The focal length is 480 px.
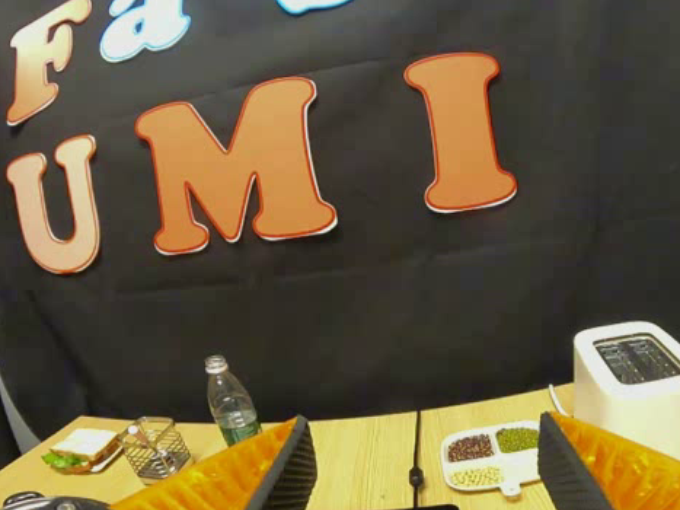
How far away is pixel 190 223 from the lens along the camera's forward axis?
86.7 centimetres

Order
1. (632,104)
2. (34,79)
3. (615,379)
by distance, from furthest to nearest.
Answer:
(34,79) > (632,104) > (615,379)

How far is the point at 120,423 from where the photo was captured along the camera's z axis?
892 millimetres

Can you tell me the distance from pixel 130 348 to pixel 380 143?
715 mm

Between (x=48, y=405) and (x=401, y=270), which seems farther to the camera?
(x=48, y=405)

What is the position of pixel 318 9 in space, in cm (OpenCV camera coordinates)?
(-6.0, -53.4, 79.5)

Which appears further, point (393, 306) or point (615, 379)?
point (393, 306)

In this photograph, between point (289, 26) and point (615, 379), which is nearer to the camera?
point (615, 379)

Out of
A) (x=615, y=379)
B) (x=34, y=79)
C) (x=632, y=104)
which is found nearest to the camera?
(x=615, y=379)

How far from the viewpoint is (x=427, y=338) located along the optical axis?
2.736 ft

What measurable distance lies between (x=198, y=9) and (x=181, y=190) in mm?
433

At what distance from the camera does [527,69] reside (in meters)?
0.737

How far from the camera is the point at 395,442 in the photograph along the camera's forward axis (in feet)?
2.282

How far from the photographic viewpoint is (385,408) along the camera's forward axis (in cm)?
87.1

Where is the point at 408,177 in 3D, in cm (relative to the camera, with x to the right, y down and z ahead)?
(11.8, -15.4, 80.1)

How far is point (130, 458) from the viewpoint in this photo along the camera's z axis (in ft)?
2.110

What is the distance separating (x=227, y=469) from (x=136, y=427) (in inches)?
23.32

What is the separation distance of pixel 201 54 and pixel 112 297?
59.4 centimetres

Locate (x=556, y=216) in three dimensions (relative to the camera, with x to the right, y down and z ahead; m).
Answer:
(0.380, -0.074, 0.760)

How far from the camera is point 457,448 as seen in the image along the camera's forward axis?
2.013ft

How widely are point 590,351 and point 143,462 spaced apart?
0.682m

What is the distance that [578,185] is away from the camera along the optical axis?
744 mm

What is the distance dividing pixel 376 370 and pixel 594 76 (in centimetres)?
75.2
